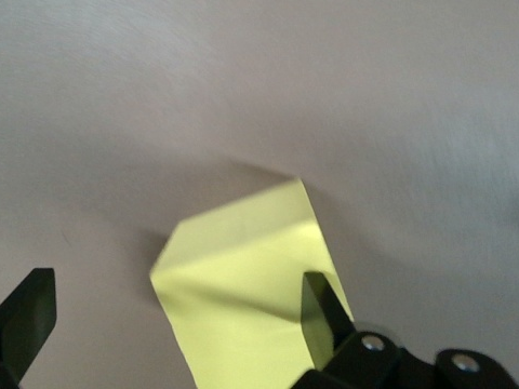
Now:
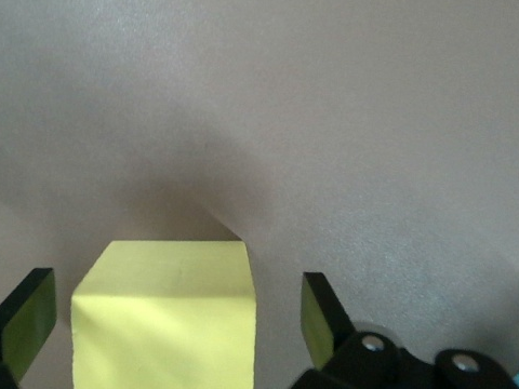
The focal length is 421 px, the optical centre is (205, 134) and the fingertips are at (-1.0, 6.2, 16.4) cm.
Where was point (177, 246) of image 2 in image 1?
[237, 204]
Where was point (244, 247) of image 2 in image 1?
[300, 182]
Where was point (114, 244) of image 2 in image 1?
[181, 223]
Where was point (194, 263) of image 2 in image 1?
[253, 212]
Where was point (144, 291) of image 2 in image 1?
[211, 252]
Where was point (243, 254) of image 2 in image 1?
[300, 188]
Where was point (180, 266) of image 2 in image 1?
[241, 219]
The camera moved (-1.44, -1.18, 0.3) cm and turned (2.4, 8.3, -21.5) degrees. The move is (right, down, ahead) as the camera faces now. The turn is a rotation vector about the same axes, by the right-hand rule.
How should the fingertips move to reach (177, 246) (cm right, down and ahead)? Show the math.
Match in image 1: (237, 204)
Lens distortion: small
Without the rotation = (237, 204) rotated by (-2.4, -8.3, 21.5) degrees = (146, 218)
Disparity in x = 146 - 177 = -31 px
Pixels from centre = 146 - 205 = -59 px
Depth = (focal length * move right - pixels from centre * move ahead) / disparity = (421 * (-1.44) - (-59) * 0.3) / (-31) = (-606.24 - (-17.7)) / (-31) = -588.54 / (-31) = 19.0 cm
Right of the camera = (x - centre x) * depth / focal length = (177 - 205) * 19.0 / 421 = -1.3 cm
Down from the camera = (y - centre y) * depth / focal length = (246 - 134) * 19.0 / 421 = 5.1 cm
Offset = (right, down, depth) - fingertips = (-1.3, 5.1, 19.0) - (-1.0, 6.2, 16.4) = (-0.3, -1.1, 2.6) cm
Is that point where the fingertips would close? no
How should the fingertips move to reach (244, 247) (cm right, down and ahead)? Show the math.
Match in image 1: (300, 182)
Lens distortion: small
Without the rotation = (300, 182) rotated by (-2.4, -8.3, 21.5) degrees = (212, 219)
Disparity in x = 212 - 244 = -32 px
Pixels from centre = 212 - 205 = 7 px
Depth = (focal length * move right - pixels from centre * move ahead) / disparity = (421 * (-1.44) - 7 * 0.3) / (-32) = (-606.24 - 2.1) / (-32) = -608.34 / (-32) = 19.0 cm
Right of the camera = (x - centre x) * depth / focal length = (244 - 205) * 19.0 / 421 = 1.8 cm
Down from the camera = (y - centre y) * depth / focal length = (247 - 134) * 19.0 / 421 = 5.1 cm
Offset = (right, down, depth) - fingertips = (1.8, 5.1, 19.0) - (-1.0, 6.2, 16.4) = (2.8, -1.1, 2.6) cm
Is that point where the fingertips would close? no
